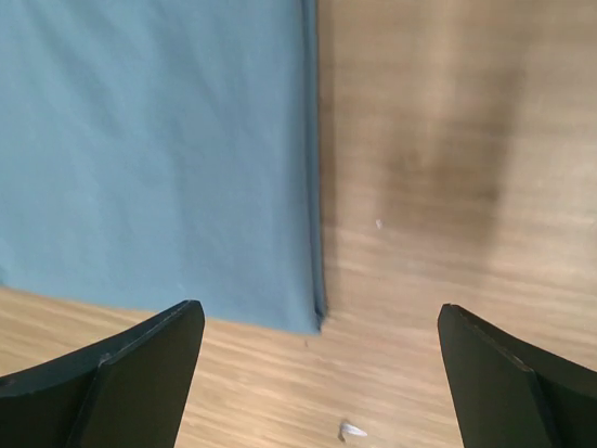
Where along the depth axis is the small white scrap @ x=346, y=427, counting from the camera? roughly 9.9 inches
